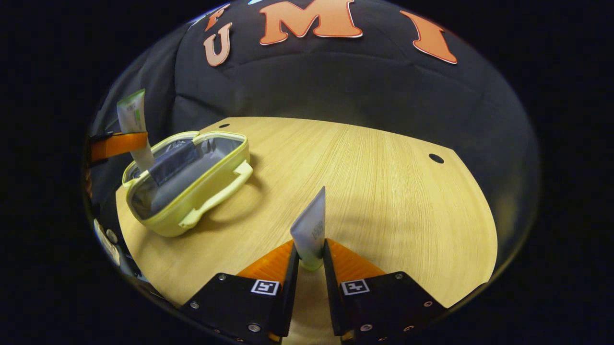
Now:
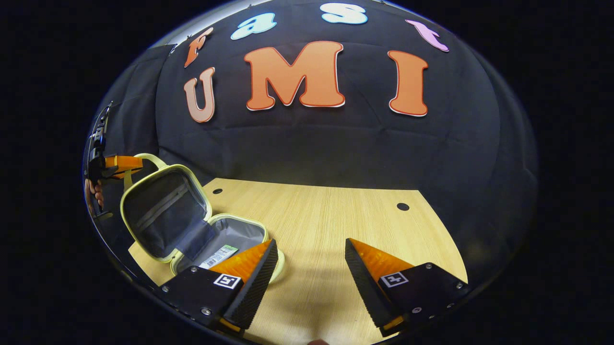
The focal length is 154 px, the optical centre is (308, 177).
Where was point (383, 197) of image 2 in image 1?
[413, 143]
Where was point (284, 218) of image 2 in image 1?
[284, 145]
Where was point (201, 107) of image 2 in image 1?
[217, 53]
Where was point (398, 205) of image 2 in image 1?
[430, 155]
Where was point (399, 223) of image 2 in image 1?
[431, 173]
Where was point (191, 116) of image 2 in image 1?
[207, 62]
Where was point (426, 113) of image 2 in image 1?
[457, 62]
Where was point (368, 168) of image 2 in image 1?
[394, 104]
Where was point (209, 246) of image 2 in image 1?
[185, 168]
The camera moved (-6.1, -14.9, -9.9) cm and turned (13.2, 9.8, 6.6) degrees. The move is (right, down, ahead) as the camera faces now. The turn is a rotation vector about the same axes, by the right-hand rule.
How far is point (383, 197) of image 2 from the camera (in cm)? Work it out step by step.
Same point in image 1: (413, 143)
Lens distortion: too large to triangulate
Depth by eye ~ 57.2 cm
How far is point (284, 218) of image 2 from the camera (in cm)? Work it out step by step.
Same point in image 1: (284, 145)
Lens distortion: too large to triangulate
Depth by eye ~ 50.2 cm
